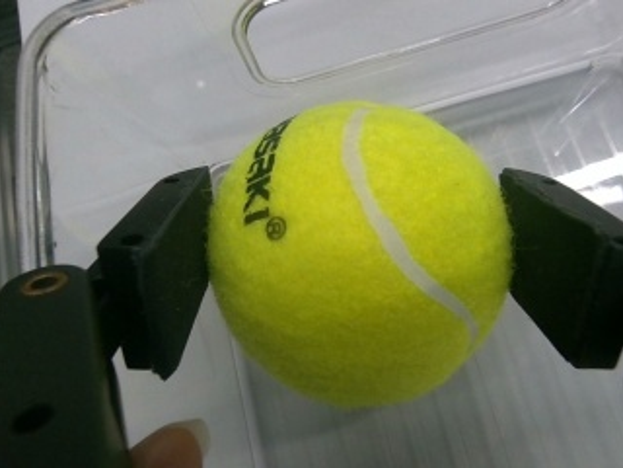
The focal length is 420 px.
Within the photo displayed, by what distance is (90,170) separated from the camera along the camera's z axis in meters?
0.154

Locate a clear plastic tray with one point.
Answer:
[109, 117]

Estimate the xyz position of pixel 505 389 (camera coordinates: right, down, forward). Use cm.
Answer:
(5.4, 4.3, 11.6)

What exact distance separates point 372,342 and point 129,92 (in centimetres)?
13.9

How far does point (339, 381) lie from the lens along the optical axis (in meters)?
0.073

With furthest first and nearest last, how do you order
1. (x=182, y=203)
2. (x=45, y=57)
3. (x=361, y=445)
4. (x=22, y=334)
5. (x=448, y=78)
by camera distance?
1. (x=45, y=57)
2. (x=448, y=78)
3. (x=361, y=445)
4. (x=182, y=203)
5. (x=22, y=334)

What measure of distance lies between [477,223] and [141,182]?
0.396 ft

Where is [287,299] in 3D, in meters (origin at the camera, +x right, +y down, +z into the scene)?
(-0.004, 0.010, 0.067)

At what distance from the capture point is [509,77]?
13.7cm

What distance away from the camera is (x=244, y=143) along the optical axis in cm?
14.9

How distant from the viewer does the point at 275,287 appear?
67mm

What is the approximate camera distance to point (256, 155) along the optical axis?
3.02 inches

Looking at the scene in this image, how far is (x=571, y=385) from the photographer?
11.4 centimetres

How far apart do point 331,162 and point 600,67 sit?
12.0 centimetres

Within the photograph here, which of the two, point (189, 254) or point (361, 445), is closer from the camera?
point (189, 254)

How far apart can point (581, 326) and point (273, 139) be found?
66 mm

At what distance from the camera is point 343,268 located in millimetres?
63

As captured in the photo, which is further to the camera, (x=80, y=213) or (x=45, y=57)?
(x=45, y=57)

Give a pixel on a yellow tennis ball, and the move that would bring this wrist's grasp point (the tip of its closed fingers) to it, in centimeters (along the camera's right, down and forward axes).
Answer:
(363, 254), offset (-0.1, 0.8, -4.5)
